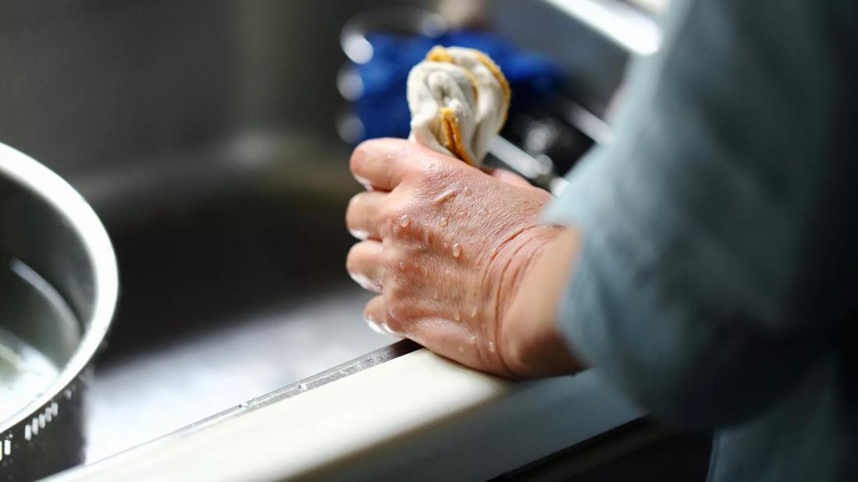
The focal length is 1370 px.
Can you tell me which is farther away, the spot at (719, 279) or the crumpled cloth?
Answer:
The crumpled cloth
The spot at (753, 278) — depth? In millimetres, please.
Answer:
489 millimetres
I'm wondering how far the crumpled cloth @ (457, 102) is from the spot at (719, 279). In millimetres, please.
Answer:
252 millimetres
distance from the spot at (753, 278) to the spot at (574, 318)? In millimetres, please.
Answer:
70 millimetres
